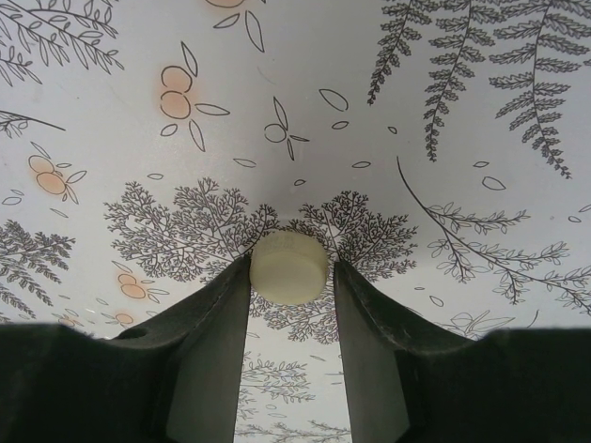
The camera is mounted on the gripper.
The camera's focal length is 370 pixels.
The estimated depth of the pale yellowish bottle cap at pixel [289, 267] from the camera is 135 mm.
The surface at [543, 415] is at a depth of 30 mm.
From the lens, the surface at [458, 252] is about 140 mm away.
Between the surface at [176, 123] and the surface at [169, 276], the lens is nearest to the surface at [176, 123].
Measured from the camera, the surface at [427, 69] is 100 mm away.
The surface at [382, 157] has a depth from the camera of 118 mm.
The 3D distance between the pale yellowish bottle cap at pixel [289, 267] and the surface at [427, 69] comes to 78 mm.
